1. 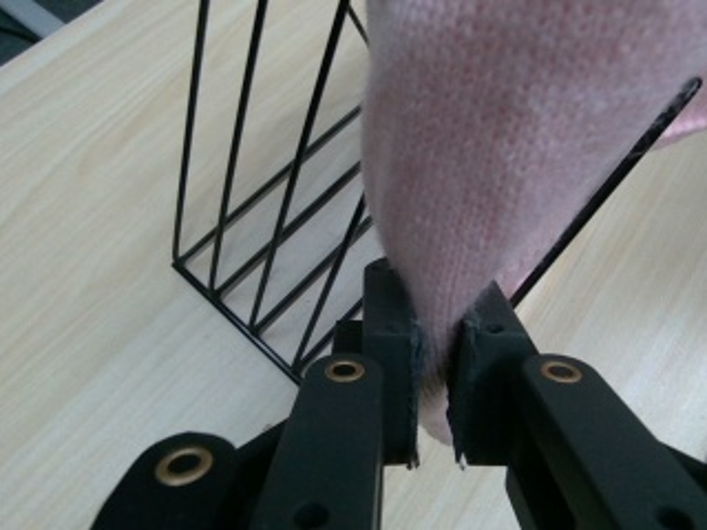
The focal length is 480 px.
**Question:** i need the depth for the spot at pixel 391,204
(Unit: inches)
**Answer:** 3.4 inches.

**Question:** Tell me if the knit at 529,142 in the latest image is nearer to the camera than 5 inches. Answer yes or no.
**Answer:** Yes.

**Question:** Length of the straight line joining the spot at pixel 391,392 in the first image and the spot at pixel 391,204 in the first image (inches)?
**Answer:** 1.3 inches.

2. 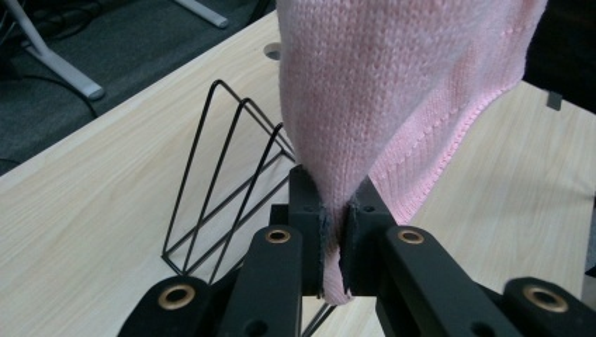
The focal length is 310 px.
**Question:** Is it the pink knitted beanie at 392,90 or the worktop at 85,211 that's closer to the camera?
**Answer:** The pink knitted beanie.

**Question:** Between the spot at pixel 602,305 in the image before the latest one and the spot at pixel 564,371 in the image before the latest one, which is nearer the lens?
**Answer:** The spot at pixel 564,371 in the image before the latest one.

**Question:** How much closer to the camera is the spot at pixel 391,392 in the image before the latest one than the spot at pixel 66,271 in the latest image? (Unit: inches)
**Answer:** 8.4 inches.

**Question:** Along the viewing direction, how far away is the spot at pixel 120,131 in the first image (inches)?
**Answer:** 12.7 inches.

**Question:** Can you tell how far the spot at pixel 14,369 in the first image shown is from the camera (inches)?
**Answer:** 10.2 inches.

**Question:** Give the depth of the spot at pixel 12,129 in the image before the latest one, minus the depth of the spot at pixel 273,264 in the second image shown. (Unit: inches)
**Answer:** 10.2 inches.

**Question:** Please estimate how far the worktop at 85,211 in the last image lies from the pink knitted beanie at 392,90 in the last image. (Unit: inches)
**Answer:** 14.4 inches.

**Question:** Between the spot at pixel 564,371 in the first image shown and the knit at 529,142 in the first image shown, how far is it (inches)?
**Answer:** 1.4 inches.

